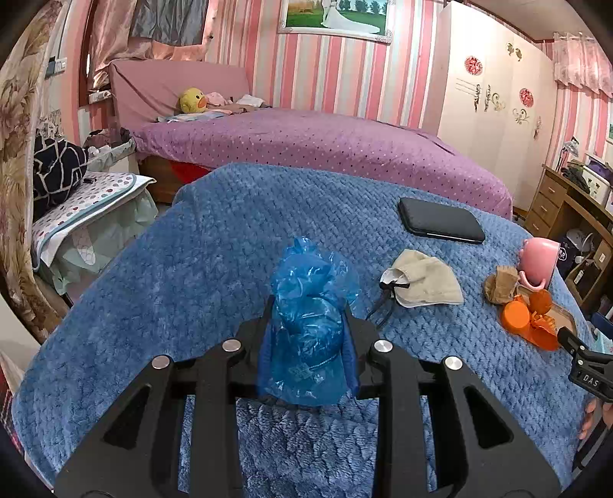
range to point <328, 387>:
0.09 metres
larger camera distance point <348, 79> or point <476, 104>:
point <348, 79>
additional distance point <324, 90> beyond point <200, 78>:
0.78 metres
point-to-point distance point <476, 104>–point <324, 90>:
1.71 metres
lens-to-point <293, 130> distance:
1.04 metres
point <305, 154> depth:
0.92 metres
